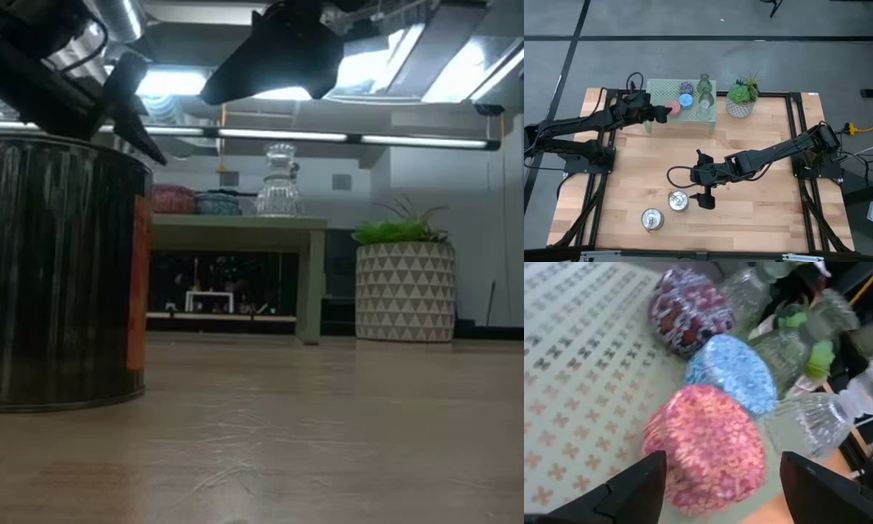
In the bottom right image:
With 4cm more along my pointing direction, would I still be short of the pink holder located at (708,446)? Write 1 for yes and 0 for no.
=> 0
